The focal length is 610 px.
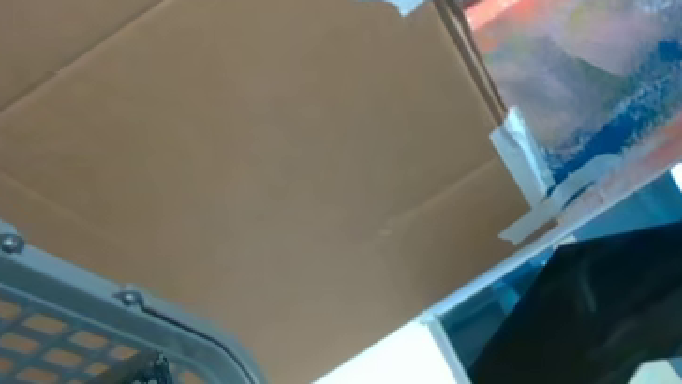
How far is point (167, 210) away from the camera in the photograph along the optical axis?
60.9 centimetres

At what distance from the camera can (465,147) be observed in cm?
67.9

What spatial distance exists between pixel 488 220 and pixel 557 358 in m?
0.24

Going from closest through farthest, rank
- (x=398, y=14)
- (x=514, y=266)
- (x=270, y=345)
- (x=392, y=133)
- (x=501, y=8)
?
(x=398, y=14) → (x=501, y=8) → (x=392, y=133) → (x=270, y=345) → (x=514, y=266)

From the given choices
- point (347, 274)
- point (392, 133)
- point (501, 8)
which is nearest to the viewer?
point (501, 8)

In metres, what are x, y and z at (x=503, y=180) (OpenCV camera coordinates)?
(0.205, -0.014, 0.749)

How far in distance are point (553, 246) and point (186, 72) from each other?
64.5 cm

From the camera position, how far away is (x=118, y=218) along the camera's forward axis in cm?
59.7

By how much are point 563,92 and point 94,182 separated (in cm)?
49.0

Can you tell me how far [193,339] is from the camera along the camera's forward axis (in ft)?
1.72

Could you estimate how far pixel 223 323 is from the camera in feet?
2.52

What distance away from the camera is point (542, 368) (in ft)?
2.83

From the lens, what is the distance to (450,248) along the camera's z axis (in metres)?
0.82

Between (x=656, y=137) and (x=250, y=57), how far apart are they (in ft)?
1.93

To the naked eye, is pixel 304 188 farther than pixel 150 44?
Yes

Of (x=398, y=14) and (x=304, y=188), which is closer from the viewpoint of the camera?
(x=398, y=14)

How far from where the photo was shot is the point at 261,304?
76.7 cm

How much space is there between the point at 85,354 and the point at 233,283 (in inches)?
9.57

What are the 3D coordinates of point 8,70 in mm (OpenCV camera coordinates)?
(-233, -87, 464)

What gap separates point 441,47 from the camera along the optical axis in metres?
0.57

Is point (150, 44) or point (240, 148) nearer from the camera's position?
point (150, 44)

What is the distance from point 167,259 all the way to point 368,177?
222mm

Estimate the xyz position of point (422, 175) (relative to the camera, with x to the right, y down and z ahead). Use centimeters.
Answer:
(9.4, -1.9, 68.9)
